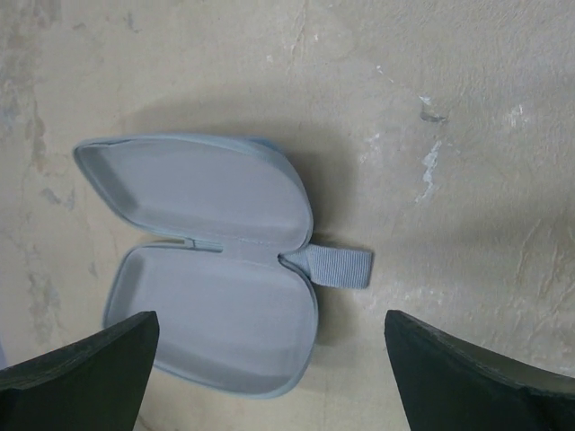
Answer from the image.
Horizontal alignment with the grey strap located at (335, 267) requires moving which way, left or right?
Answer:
Right
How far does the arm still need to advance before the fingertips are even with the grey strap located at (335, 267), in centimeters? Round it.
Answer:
6 cm
